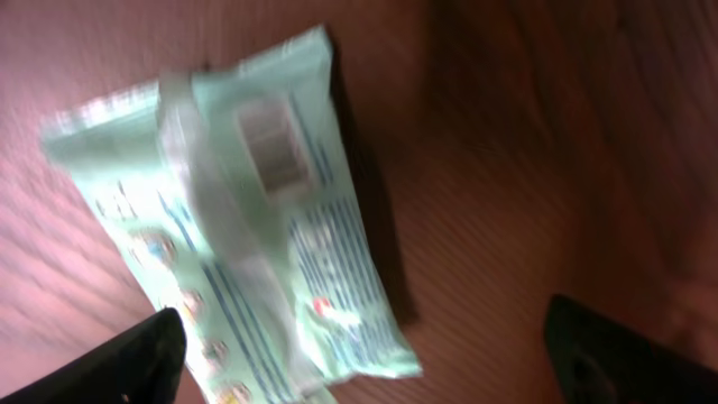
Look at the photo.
> How far does the arm still need to advance before the fingertips are even with the packet at <210, 172> in millimeters?
Approx. 44 millimeters
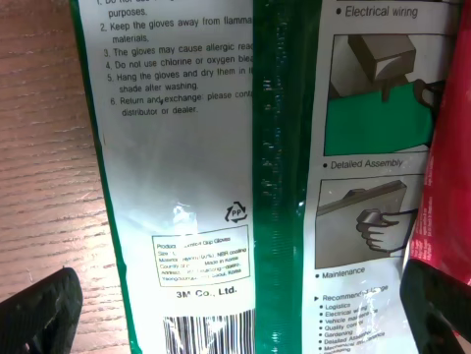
> How far does the arm still need to advance before the fingertips are even with the barcode at <214, 334> in millimeters?
Approx. 19 millimeters
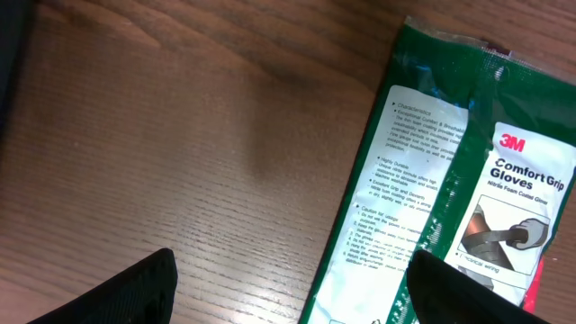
> How far does the arm still need to advance before the fingertips are even with the packet at <461, 183> in millimeters?
Approx. 86 millimeters
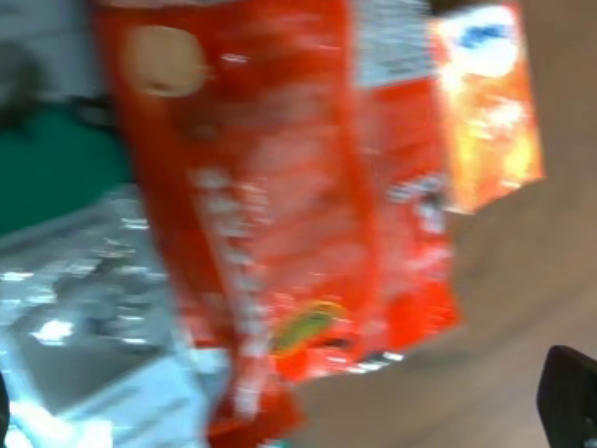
> How far does the arm still need to advance before the fingertips are even with the packet at <261, 20> in millimeters?
Approx. 76 millimeters
